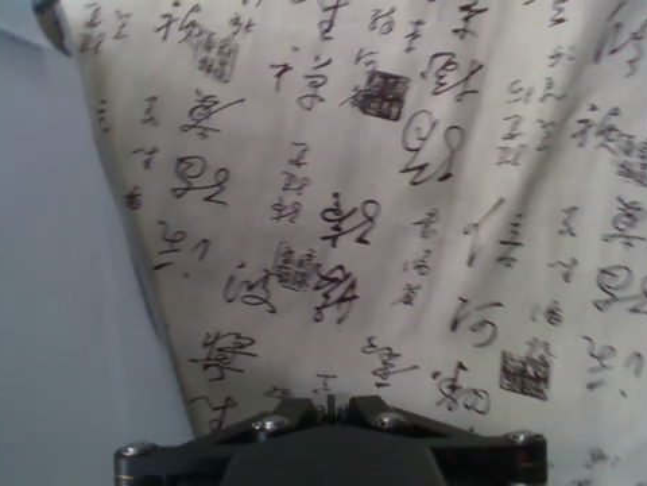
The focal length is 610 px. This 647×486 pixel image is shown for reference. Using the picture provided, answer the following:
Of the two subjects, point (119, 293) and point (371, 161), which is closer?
point (119, 293)

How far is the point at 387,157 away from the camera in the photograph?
0.412 metres

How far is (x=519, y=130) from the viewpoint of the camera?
403 mm

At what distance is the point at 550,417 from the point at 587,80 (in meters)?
0.223

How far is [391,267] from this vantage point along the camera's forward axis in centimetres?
41.5

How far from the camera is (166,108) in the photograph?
424 mm

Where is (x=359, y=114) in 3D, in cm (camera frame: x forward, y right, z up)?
(41.5, 2.4, 8.8)

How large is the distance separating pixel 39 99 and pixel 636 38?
36.9cm

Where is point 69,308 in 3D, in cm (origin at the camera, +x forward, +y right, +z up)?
(30.3, -12.4, -3.2)

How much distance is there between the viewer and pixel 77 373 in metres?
0.296

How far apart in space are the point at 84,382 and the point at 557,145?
1.043ft

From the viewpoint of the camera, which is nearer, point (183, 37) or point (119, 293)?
point (119, 293)

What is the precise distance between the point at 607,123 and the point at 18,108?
13.87 inches

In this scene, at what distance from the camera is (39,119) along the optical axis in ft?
1.060

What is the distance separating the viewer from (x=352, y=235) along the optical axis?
0.417m

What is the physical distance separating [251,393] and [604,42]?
33.0 cm

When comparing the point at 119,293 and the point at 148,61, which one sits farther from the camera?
the point at 148,61

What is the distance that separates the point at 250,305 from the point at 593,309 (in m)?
0.232

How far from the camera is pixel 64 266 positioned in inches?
12.09

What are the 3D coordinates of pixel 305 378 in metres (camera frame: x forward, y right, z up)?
(0.410, -0.012, -0.091)

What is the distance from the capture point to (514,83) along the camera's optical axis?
0.405 metres
